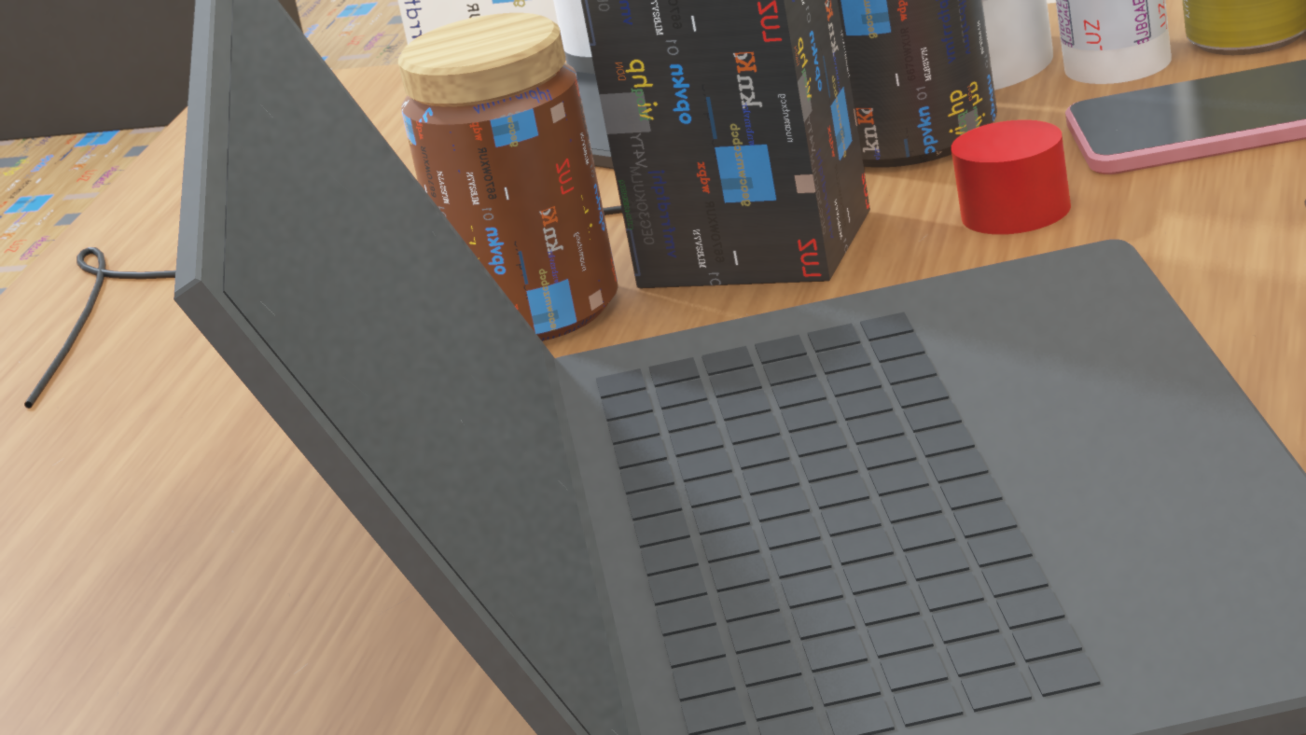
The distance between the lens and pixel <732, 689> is 82 cm.
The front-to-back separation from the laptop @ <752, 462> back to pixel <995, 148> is 16 cm.
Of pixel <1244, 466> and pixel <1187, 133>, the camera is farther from pixel <1187, 133>.
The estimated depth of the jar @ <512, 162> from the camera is 105 cm.
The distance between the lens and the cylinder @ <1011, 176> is 109 cm.
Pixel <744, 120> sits 107 cm from the camera.
